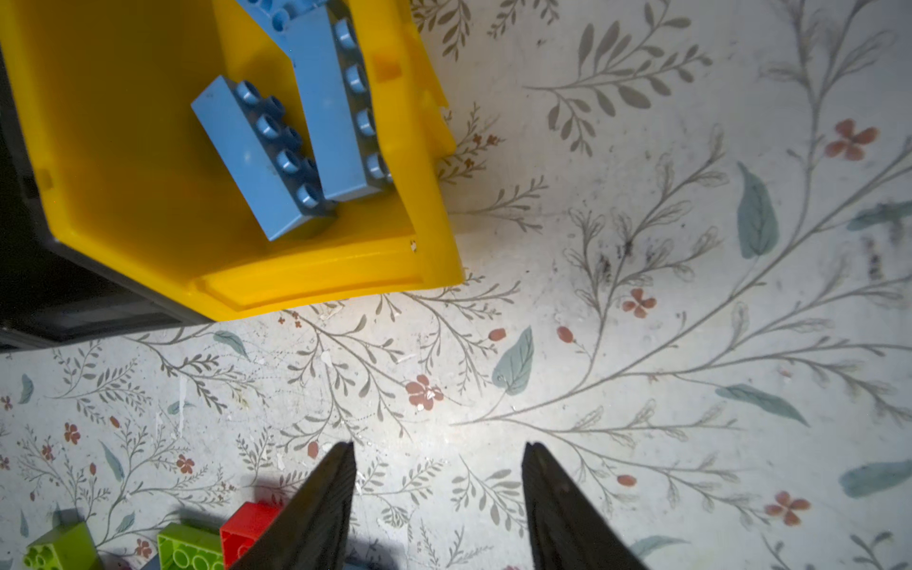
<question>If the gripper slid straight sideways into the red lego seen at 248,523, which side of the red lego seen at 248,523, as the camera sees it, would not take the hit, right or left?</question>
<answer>Left.</answer>
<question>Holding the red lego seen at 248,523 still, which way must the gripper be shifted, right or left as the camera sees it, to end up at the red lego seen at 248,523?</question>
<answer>Left.</answer>
